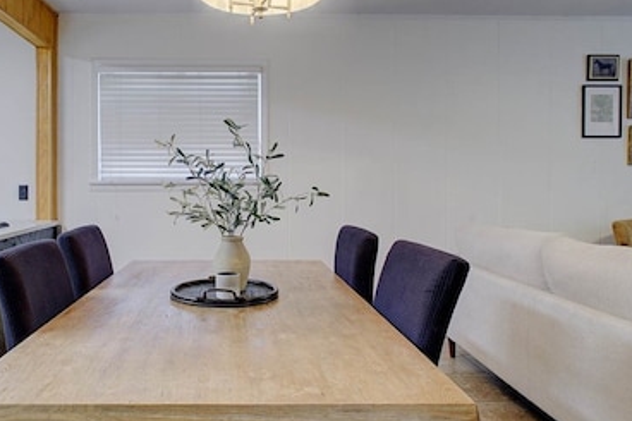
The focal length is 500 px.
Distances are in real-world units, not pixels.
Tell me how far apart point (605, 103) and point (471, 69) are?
1066mm

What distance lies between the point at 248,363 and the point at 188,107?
283 cm

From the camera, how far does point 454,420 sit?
978 millimetres

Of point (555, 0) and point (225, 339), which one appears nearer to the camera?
point (225, 339)

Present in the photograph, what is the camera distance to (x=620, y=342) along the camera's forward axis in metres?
1.99

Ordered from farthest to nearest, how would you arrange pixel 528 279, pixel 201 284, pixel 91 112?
pixel 91 112 > pixel 528 279 > pixel 201 284

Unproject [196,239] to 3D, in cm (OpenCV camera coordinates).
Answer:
(-91, 22, 369)

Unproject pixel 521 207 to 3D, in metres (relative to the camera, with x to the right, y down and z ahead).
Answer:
(1.53, -0.03, 4.15)

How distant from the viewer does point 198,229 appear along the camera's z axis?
146 inches

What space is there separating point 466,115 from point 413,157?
518mm

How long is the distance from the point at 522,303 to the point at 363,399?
5.93 ft

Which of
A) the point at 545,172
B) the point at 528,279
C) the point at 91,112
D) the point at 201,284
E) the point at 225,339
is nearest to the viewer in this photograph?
the point at 225,339

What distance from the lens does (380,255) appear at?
3.96 metres

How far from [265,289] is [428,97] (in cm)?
259

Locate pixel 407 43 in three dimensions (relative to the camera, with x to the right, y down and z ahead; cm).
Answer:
(66, -126, 392)

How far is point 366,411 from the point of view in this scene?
956 millimetres

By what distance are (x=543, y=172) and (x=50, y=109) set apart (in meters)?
3.72

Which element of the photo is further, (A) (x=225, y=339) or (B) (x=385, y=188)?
(B) (x=385, y=188)

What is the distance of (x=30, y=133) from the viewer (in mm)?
3377

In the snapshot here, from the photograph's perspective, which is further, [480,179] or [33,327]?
[480,179]

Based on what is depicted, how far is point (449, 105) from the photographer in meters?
4.01

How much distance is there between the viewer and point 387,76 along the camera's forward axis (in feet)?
12.8

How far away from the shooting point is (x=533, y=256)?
2573mm
